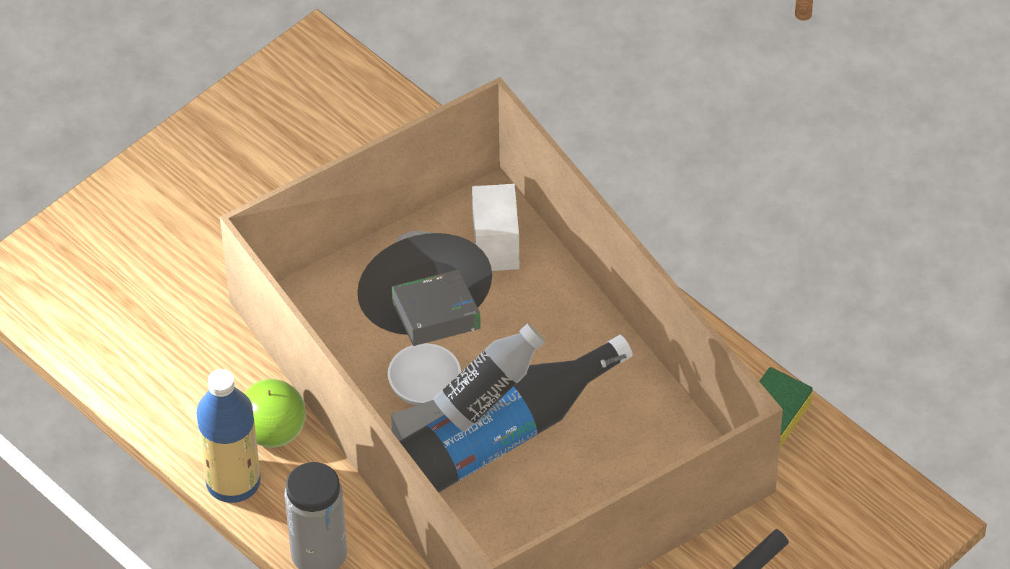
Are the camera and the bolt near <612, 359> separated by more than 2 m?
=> yes
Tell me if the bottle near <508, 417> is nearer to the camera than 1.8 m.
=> no
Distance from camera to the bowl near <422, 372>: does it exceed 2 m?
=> yes
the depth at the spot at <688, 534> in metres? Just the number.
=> 4.28
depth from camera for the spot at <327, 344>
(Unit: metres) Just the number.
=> 4.46
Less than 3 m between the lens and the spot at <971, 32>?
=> no
